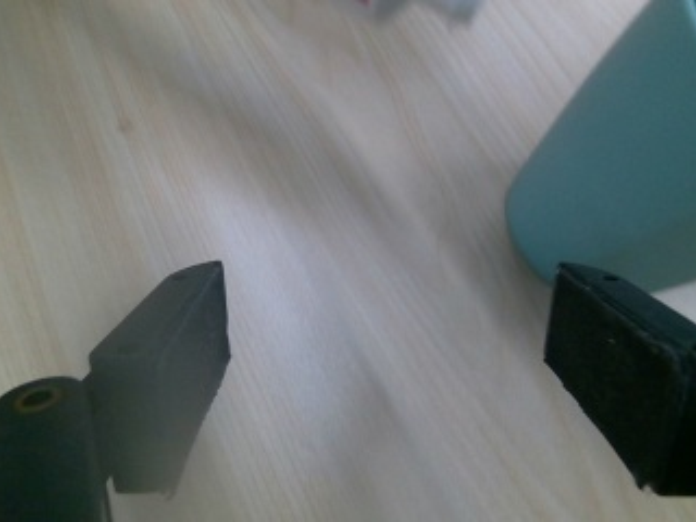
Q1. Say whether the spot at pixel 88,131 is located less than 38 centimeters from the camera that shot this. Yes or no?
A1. yes

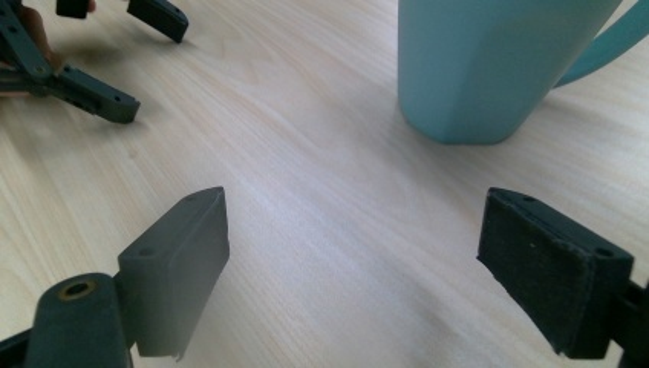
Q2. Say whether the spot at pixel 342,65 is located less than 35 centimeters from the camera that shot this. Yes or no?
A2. yes

